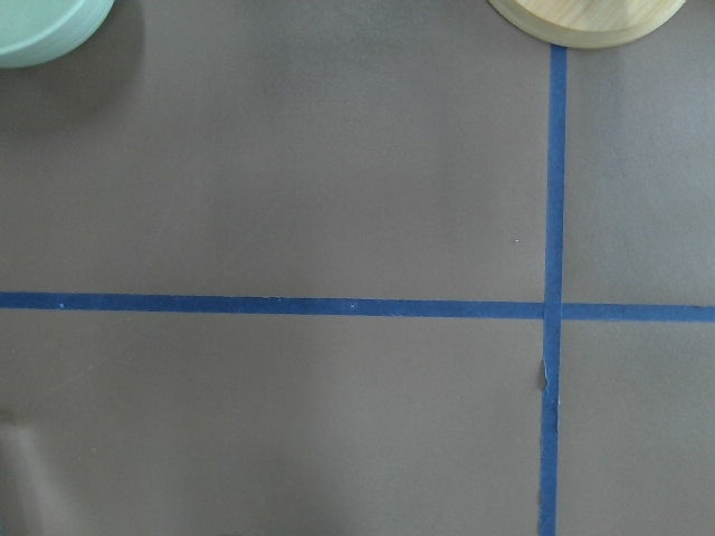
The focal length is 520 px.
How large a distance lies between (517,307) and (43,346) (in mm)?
281

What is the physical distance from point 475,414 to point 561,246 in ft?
0.370

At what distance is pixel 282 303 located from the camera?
305 millimetres

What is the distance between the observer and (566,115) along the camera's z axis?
1.014 ft

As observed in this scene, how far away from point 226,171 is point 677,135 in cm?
27.1

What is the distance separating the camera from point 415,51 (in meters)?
0.308

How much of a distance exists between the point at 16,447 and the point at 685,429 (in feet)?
1.301

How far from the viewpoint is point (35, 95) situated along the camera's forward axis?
304mm

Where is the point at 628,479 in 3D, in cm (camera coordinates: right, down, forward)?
(16.1, 12.7, 30.7)

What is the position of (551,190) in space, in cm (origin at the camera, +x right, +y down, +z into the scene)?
(11.5, -4.5, 30.8)

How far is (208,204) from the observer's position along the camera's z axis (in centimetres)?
30.5

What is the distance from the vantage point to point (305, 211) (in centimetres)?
30.6

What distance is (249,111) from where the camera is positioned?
30.6cm

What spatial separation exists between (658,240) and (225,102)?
0.272m

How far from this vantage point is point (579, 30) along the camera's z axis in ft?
0.975

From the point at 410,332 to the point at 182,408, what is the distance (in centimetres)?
14.1

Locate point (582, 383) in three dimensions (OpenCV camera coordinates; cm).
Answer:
(13.3, 7.0, 30.8)

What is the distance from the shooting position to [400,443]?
306 mm
